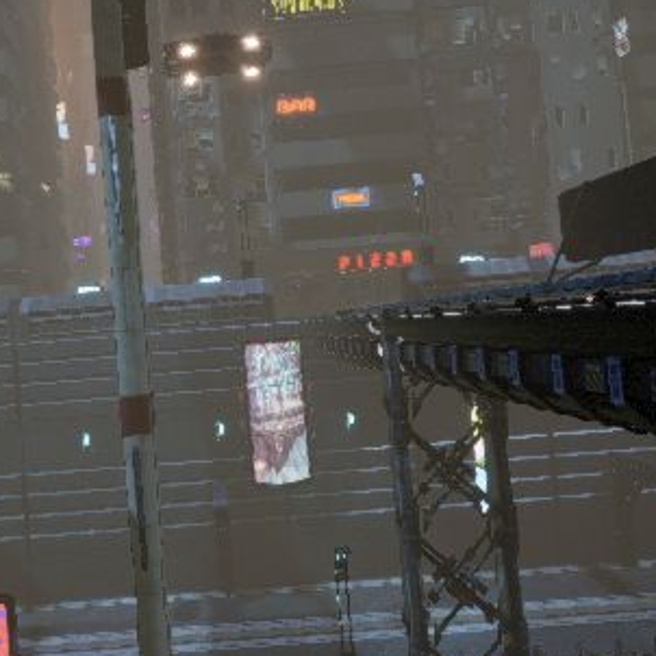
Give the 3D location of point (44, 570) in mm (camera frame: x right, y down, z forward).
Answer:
(-13049, 11109, 30397)

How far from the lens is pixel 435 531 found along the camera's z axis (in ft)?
110

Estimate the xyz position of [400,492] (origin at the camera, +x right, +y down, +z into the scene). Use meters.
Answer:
(1.74, 4.33, 19.39)

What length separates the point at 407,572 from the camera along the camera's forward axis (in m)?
19.5

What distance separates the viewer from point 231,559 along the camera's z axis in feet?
103

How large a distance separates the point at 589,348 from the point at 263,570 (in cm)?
2496

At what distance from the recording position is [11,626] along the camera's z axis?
59.7ft

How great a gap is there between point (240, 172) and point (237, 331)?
1625 cm

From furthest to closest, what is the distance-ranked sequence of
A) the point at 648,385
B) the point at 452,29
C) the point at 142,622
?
the point at 452,29
the point at 142,622
the point at 648,385

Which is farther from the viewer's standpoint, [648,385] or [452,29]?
[452,29]

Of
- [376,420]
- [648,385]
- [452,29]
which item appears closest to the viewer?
[648,385]

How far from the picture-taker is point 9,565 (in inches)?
1186

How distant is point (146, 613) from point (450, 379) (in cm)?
1067

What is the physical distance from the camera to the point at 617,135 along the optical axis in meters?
48.5

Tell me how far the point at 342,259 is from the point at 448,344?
3021 cm

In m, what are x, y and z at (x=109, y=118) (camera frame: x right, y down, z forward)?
(-5.94, -5.69, 17.86)

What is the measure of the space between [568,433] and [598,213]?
16958mm

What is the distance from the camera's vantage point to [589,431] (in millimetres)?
34574

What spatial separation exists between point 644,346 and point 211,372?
24.6m

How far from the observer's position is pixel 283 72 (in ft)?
138

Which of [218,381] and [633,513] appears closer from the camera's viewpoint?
[218,381]

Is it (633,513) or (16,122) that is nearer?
(633,513)

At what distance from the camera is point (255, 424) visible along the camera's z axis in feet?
105
